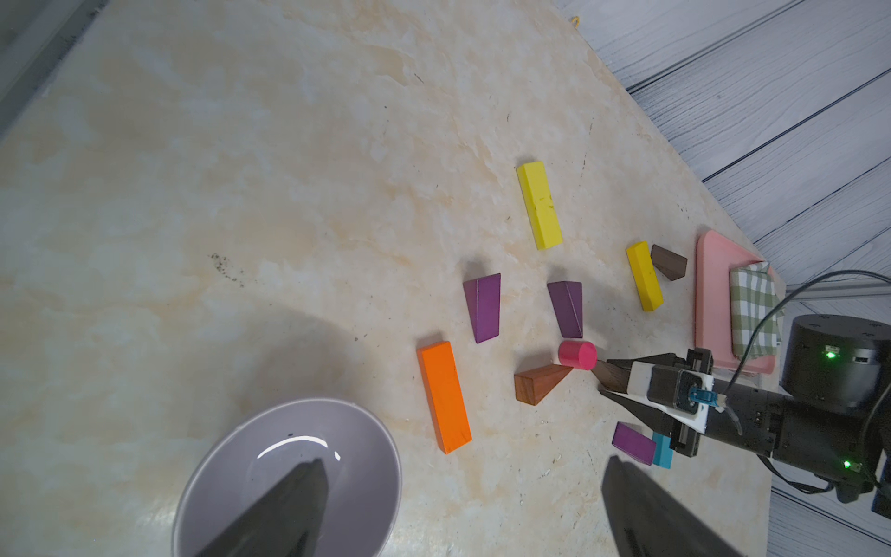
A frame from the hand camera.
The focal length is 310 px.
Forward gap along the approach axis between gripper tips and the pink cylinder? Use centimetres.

21.6 centimetres.

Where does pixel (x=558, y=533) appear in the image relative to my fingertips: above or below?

Below.

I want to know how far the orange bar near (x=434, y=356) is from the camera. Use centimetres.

27.5 centimetres.

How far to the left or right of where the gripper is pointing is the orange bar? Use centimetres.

1.9 centimetres left.

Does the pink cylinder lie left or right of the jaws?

Right.

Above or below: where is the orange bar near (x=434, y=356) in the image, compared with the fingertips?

Above.

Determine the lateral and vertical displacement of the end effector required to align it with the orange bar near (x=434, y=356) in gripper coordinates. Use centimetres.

1.9 centimetres left, 8.2 centimetres down.

